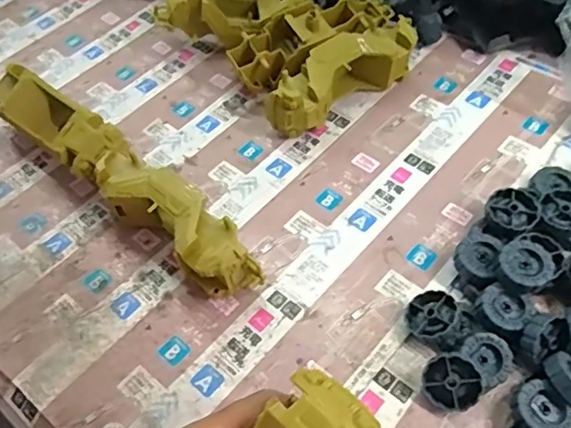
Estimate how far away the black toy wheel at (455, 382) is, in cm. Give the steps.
Opposite edges: (421, 384), (482, 384)
True size ≈ 4.3 cm
Apparent size = 482 − 421 = 61 px
Focal length ≈ 540 px
Distance from the camera = focal length × true size ÷ apparent size = 540 × 4.3 ÷ 61 = 38.1 cm
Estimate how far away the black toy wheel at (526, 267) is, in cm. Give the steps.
Opposite edges: (498, 262), (563, 262)
True size ≈ 4.8 cm
Apparent size = 563 − 498 = 65 px
Distance from the camera = focal length × true size ÷ apparent size = 540 × 4.8 ÷ 65 = 39.9 cm
